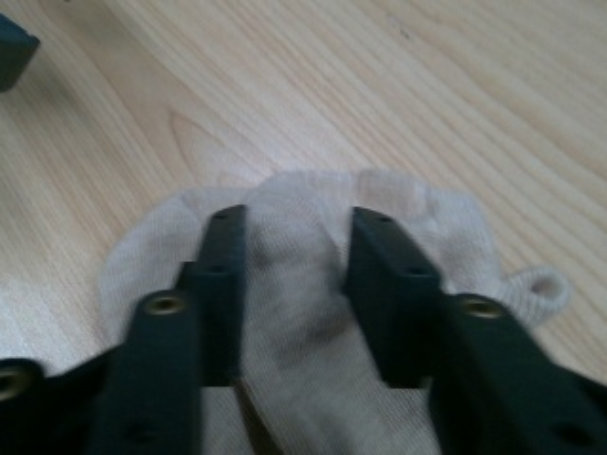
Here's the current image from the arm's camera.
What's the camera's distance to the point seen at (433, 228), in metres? 0.112 m.
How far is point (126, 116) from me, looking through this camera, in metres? 0.138 m.
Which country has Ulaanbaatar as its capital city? Mongolia
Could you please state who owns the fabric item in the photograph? The photograph does not show this.
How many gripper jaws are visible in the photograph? Two
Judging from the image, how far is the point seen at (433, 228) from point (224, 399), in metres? 0.067 m.
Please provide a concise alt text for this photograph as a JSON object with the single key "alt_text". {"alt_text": "A dark robotic gripper positioned over a crumpled pale grey fabric item on a light wood-grain surface."}
